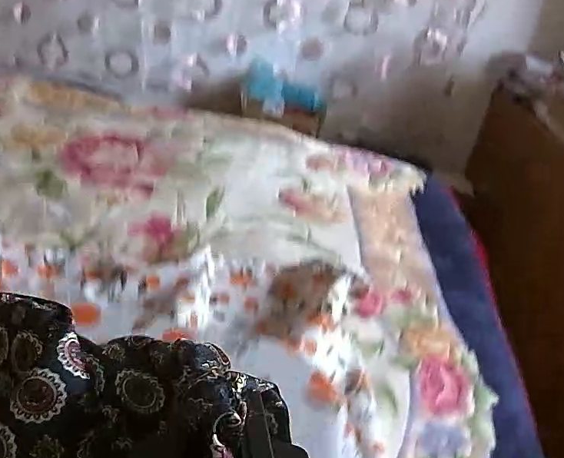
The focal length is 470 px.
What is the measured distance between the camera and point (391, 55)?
184.0 cm

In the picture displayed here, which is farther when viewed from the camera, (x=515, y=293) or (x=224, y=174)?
(x=515, y=293)

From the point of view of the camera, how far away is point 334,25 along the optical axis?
5.909ft

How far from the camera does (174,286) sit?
0.660 meters

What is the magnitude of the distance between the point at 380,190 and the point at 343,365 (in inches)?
25.52

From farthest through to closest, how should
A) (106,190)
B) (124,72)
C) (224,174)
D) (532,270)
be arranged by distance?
(124,72) → (532,270) → (224,174) → (106,190)

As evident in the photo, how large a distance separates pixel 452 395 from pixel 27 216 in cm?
78.1

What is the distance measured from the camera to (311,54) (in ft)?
6.123

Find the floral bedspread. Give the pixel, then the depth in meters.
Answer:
[189, 216], 0.895 meters

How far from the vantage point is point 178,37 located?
182.5cm

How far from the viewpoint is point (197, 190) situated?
982 millimetres

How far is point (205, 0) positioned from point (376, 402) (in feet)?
5.415

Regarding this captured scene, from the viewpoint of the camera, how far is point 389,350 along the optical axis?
0.734m

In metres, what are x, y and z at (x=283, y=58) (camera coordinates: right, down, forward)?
(0.019, -0.693, 1.877)

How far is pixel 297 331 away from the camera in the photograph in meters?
0.639

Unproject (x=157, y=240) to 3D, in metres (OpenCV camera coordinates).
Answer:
(-0.213, 0.018, 0.808)

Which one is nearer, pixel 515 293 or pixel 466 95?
pixel 515 293

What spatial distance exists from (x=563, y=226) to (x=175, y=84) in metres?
1.560
